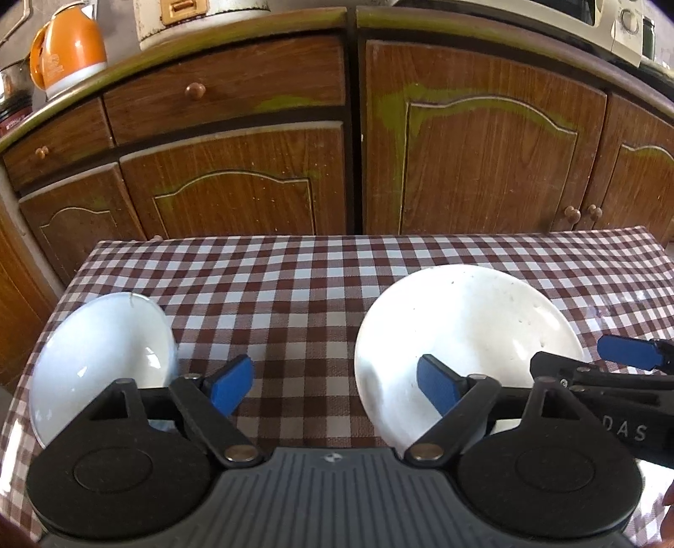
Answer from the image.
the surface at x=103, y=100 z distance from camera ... 31.9 cm.
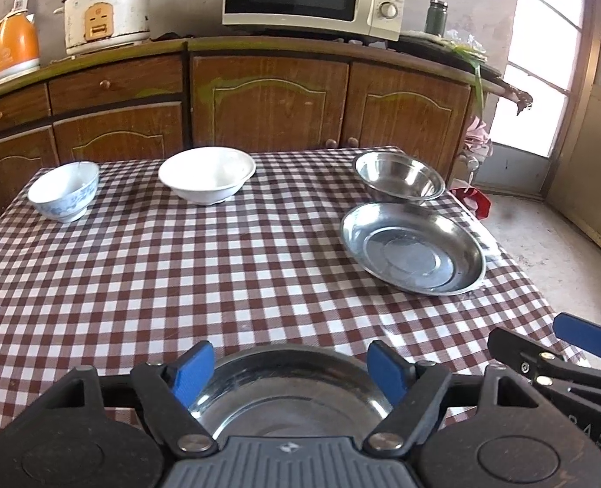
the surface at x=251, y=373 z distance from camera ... 25.9 cm.
